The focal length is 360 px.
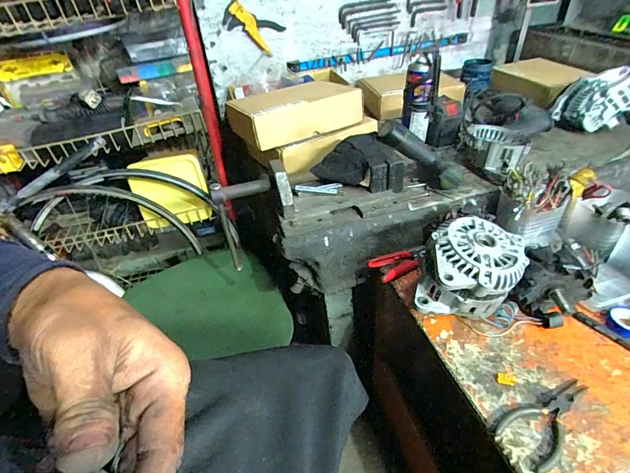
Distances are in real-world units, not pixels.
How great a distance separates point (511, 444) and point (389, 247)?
0.39 meters

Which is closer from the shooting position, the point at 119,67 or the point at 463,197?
the point at 463,197

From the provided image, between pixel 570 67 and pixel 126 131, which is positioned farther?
pixel 570 67

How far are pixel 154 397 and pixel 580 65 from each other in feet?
4.86

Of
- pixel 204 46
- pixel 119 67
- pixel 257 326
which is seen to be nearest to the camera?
pixel 257 326

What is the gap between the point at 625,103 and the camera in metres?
0.89

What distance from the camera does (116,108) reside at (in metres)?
0.94

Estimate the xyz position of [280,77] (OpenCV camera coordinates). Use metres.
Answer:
(-0.100, -0.462, 1.048)

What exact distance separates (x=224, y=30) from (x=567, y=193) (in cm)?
98.7

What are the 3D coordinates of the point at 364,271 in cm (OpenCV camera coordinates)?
(10.5, 7.3, 75.8)

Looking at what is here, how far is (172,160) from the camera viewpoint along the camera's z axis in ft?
3.25

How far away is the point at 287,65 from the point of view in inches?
45.22

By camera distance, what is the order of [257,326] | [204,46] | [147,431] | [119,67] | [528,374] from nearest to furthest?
[147,431], [528,374], [257,326], [119,67], [204,46]

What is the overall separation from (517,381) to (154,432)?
50.8 centimetres

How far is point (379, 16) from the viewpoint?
1.18 meters

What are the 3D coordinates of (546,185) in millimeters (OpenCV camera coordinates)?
(460, -101, 716)

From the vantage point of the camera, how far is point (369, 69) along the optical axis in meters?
1.25

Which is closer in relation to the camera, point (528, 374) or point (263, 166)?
point (528, 374)

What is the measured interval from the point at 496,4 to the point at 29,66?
4.819 feet

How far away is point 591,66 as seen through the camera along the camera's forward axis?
1135 mm

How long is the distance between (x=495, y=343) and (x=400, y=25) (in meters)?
1.08

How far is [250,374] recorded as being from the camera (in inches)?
17.50

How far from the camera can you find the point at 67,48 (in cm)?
105.2
